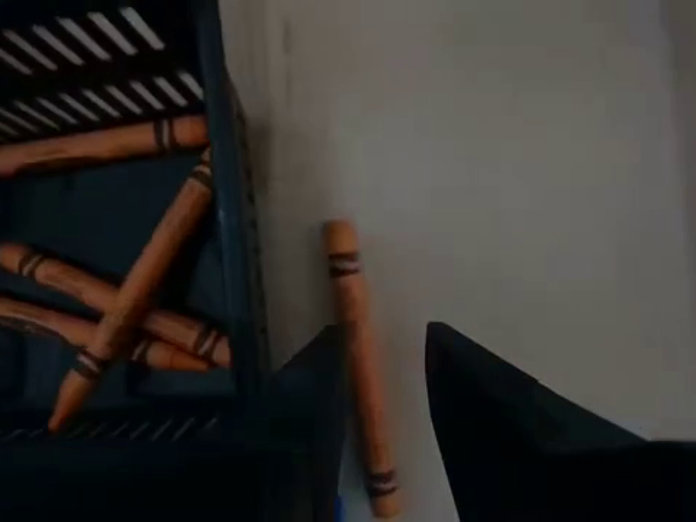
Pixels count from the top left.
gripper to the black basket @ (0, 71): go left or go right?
Left.
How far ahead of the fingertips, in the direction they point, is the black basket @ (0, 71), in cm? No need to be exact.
~2 cm.
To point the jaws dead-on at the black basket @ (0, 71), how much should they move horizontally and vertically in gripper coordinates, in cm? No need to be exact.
Left 9 cm, up 6 cm.
